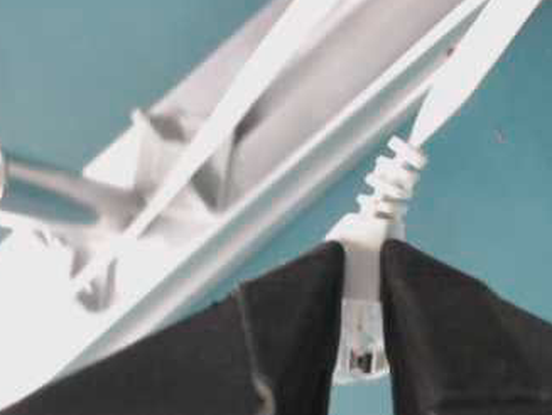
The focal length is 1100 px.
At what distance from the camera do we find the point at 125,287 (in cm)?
23.1

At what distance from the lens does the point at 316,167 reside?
0.235m

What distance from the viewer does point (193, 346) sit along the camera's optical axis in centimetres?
10.1

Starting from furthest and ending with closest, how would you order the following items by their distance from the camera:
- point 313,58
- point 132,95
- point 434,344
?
point 132,95 > point 313,58 > point 434,344

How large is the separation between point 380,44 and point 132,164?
2.20 inches

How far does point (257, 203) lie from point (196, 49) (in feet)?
0.152

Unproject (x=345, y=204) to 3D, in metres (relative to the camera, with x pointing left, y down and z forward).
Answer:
(-0.015, -0.001, 0.240)

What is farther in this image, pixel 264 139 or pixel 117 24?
pixel 117 24

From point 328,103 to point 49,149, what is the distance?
7.8cm

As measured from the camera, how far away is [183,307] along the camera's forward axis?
246 mm

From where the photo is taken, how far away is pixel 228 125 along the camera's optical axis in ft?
0.733

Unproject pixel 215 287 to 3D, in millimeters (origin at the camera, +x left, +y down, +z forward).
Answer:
(14, 18, 247)

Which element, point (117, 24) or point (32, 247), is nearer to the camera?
point (32, 247)

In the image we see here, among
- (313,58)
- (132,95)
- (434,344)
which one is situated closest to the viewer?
(434,344)

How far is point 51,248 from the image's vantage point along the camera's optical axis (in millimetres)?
230

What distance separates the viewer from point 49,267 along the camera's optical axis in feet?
0.758

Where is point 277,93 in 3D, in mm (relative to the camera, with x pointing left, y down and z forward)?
(0, -23, 225)

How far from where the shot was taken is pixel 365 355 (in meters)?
0.165

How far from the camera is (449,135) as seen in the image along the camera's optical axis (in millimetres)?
235

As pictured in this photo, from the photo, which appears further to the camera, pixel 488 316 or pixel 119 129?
pixel 119 129

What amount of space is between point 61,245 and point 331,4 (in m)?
0.073

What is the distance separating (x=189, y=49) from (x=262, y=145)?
4.4 cm
